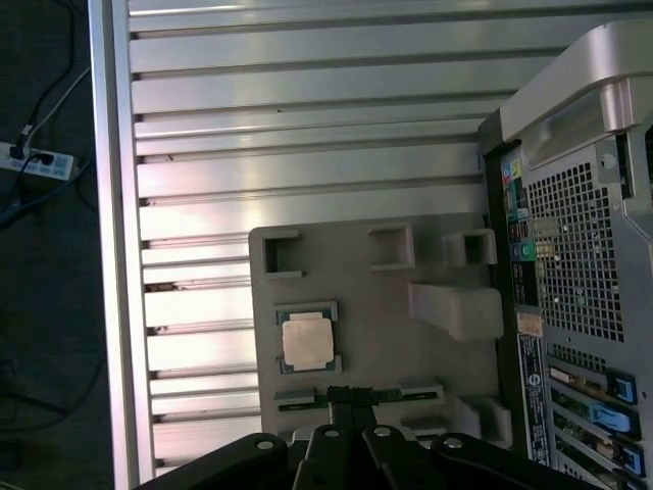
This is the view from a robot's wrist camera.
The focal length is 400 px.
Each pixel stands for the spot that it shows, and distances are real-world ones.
Could you work out the distance between point (517, 257) and point (73, 216)? Reply in plain English.
They're about 1244 mm apart.
What's the depth to point (167, 46)? Reply in plain English.
377 mm.
Point (203, 98) is how far from the camera? Reply in plain English.
About 376 mm.
Which is farther away in this picture, point (256, 166) or point (73, 216)? Reply in plain English.
Point (73, 216), by depth.
Could you tell me how far apart point (441, 150) and point (94, 426) really are? Reply in plain English.
~1277 mm
Give me the range from the camera to point (441, 150). Reply in plain English.
Somewhere near 380 mm.
what depth is point (517, 257) at
Reply in plain English.
I'd say 347 mm.
